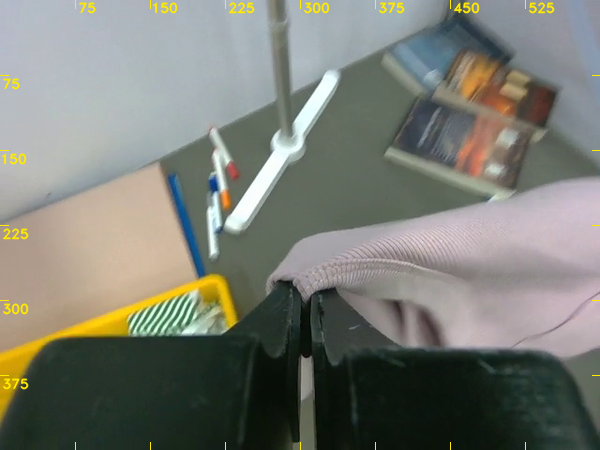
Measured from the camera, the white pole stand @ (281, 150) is 63.1 centimeters away.
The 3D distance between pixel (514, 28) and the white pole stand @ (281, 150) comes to 50.7 centimeters.
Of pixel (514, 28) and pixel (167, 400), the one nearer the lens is pixel (167, 400).
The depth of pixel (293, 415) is 6.6 centimeters.
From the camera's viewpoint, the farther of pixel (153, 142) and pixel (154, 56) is pixel (153, 142).
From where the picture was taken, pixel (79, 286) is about 54.5 centimeters away.
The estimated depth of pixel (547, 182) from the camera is 60.1 centimeters.
